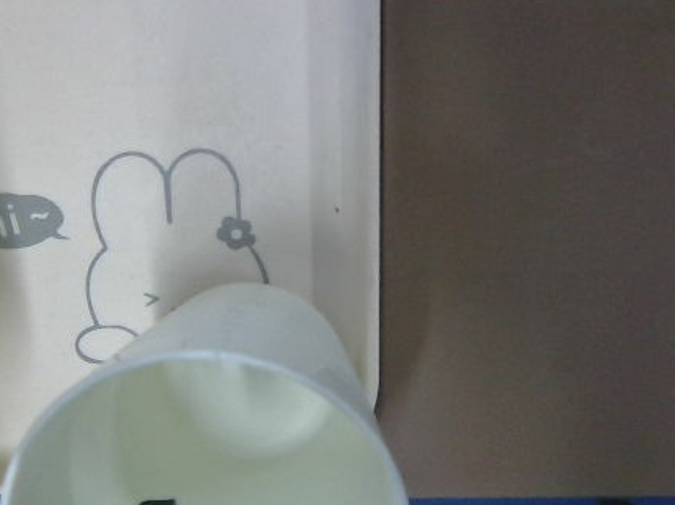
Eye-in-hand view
What distance is the surface at (x=285, y=11) from the camera at in inches? Format: JSON
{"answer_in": 7.6}

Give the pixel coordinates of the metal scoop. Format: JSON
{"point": null}

From the camera, how far is the white cup at (x=254, y=350) in inches? Format: JSON
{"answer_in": 5.8}

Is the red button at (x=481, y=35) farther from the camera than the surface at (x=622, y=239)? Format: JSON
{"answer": null}

Give me the direct distance from the surface at (x=667, y=367) to the brown tabletop at (x=584, y=192). (Unit: inches) Format: JSON
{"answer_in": 2.4}

Has the surface at (x=568, y=227) got more than 5 in of space between it and the camera? Format: JSON
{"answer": true}

